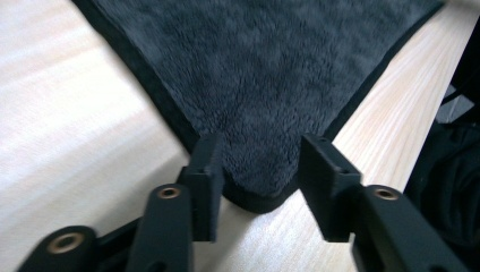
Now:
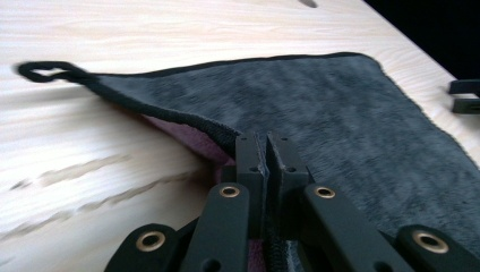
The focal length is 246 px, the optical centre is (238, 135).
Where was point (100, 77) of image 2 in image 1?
out of view
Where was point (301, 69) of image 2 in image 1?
out of view
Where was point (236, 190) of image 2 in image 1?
on the gripper
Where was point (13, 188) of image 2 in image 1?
out of view
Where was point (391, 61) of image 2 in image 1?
out of view
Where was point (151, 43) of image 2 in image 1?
out of view
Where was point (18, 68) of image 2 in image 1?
out of view
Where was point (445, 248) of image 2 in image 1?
on the gripper
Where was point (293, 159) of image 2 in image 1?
on the gripper
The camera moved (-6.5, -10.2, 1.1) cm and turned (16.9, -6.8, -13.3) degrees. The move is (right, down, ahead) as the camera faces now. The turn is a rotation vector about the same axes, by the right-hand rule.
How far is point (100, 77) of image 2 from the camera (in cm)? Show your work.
In image 1: out of view, so can't triangulate
Depth by eye ≈ 17.2 cm
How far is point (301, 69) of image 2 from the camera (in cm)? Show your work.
In image 1: out of view, so can't triangulate
Depth by eye ≈ 29.1 cm
